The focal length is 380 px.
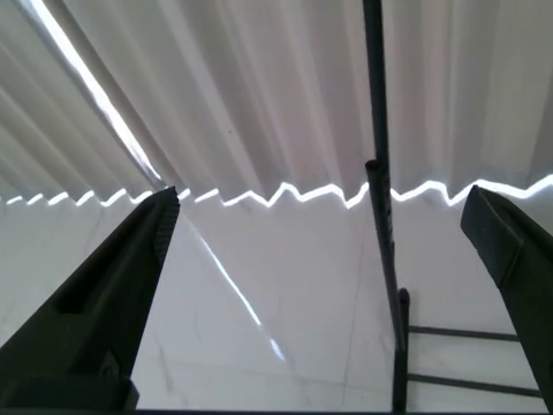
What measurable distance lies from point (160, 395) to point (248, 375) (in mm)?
280

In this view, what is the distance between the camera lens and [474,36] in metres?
0.951

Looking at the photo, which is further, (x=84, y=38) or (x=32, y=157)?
(x=32, y=157)

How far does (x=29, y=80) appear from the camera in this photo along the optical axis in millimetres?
1328

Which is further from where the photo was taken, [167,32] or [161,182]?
[161,182]

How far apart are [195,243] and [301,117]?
2.184 feet

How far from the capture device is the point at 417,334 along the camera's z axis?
109.9 centimetres

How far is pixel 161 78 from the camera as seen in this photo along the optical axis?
1.230 meters

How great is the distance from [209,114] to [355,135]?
0.518 metres

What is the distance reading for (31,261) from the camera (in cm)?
167.9

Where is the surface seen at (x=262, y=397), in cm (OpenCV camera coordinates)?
(-4.3, 55.3, 108.7)

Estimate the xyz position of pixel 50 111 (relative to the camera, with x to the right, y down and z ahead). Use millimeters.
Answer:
(-856, -365, 1432)

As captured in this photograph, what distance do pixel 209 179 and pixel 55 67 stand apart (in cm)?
66.3

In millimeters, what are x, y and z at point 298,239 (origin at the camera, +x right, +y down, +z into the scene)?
(83, 119, 1418)

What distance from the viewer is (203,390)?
113.9 cm

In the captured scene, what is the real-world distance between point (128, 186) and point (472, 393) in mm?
1541

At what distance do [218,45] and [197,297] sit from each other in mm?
856

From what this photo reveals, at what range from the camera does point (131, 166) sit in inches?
63.60

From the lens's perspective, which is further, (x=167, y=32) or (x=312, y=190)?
(x=312, y=190)

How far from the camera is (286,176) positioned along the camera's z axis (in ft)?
5.044

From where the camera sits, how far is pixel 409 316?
1142 mm
